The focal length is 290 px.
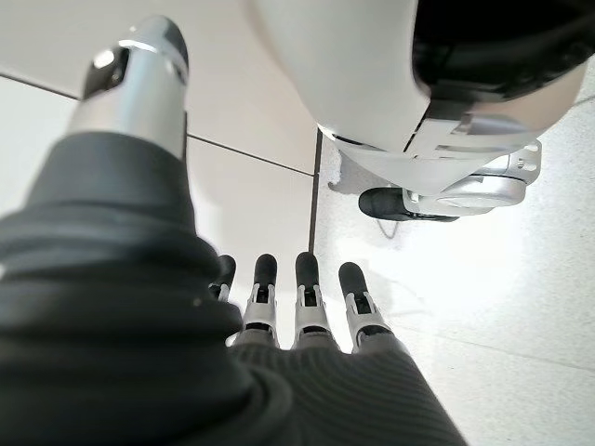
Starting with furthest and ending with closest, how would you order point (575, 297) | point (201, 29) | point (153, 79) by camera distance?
point (575, 297)
point (201, 29)
point (153, 79)

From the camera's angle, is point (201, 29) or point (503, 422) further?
point (503, 422)

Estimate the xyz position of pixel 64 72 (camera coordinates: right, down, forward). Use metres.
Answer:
(-0.143, -0.089, 0.198)

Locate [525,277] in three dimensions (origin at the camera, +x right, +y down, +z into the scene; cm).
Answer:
(42.0, 12.2, 51.8)

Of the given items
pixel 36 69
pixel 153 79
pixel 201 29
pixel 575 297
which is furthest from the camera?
pixel 575 297

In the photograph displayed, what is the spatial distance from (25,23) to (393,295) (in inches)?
25.12

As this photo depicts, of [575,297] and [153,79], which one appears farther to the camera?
[575,297]

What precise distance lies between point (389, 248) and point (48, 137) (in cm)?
57.3

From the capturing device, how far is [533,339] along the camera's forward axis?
20.05 inches

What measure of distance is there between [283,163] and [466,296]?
41.3 centimetres

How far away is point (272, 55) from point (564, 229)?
21.78 inches

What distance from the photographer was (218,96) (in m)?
0.340

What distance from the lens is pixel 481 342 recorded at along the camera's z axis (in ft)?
1.762

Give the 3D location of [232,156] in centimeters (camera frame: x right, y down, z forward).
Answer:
(-6.1, -6.4, 37.5)

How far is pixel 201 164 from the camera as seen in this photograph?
1.058ft

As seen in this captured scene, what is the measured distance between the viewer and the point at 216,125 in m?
0.341

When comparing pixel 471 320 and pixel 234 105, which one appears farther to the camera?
pixel 471 320

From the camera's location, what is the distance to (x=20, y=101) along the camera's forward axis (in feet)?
0.585

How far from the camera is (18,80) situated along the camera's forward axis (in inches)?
6.93

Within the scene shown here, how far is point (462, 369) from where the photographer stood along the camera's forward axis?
54.6 cm

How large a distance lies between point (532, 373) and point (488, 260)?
192 millimetres

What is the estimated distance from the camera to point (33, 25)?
18.1 centimetres

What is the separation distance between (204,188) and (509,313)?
22.03 inches
